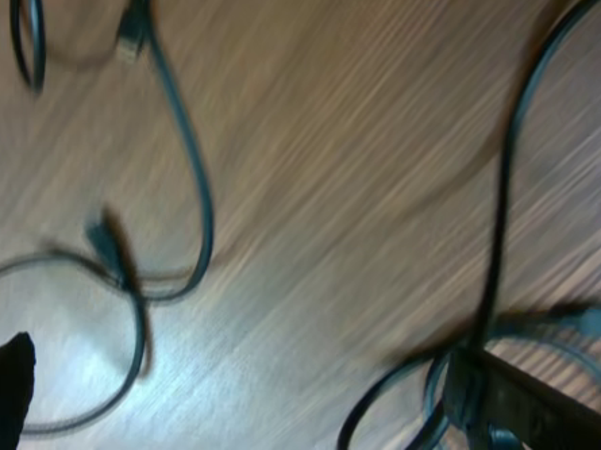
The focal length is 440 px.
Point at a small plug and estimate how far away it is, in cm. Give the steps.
Location: (131, 31)
Edges: (130, 10), (130, 62)
Apparent size = 62 - 10 = 52 px
Actual size ~ 2.9 cm
Depth = focal length * actual size / apparent size = 440 * 2.9 / 52 = 24.5 cm
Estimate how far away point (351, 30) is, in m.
0.219
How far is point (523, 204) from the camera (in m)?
0.203
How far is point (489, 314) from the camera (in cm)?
21.1
